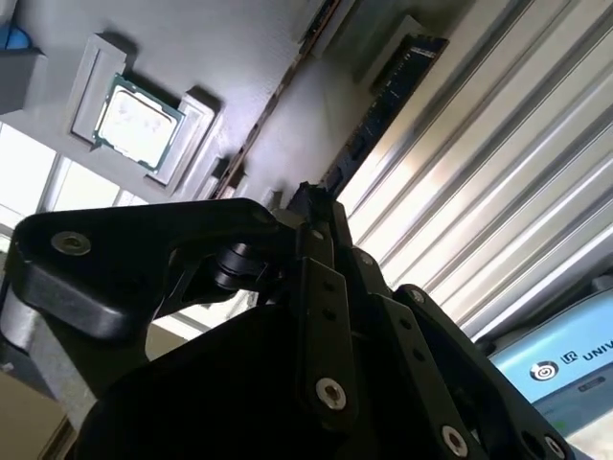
Input: Would you say the ram at (384, 107) or point (155, 253) is farther from the camera?
Output: The ram at (384, 107) lies farther out.
Input: How much distance separates the camera from point (34, 163)?
Output: I'd say 22.3 cm.
Input: Estimate, in the real 3D scene, the distance from the ram at (384, 107) to point (53, 239).
Output: Best guess: 12.6 cm.
